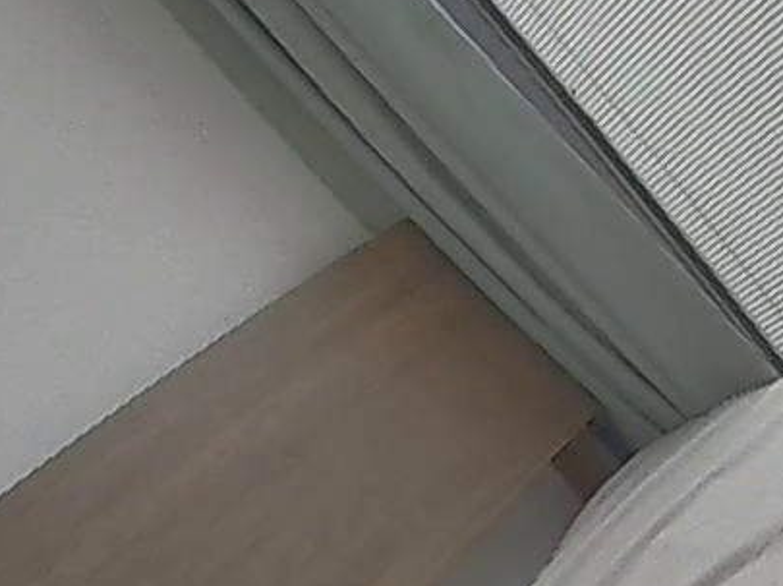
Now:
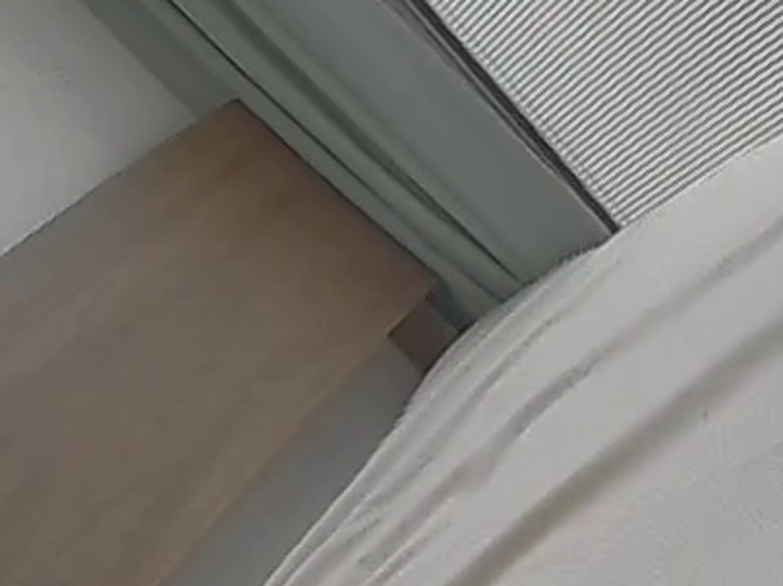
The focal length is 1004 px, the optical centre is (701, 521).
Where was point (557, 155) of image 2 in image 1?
[718, 281]
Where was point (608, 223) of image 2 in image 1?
[772, 360]
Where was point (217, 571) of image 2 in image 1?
out of view
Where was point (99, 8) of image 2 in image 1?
[277, 121]
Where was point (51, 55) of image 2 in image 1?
[228, 165]
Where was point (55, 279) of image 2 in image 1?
[225, 396]
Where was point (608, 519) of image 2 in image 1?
out of view
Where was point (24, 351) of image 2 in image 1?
[192, 466]
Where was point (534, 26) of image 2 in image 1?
[708, 162]
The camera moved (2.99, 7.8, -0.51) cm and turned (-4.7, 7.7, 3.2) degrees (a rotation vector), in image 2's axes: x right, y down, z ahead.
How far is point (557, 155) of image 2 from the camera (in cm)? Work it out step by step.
In image 1: (718, 281)
Lens distortion: too large to triangulate
Depth ≈ 129.2 cm
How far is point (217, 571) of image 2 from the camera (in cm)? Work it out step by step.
In image 1: out of view, so can't triangulate
Depth ≈ 107.5 cm
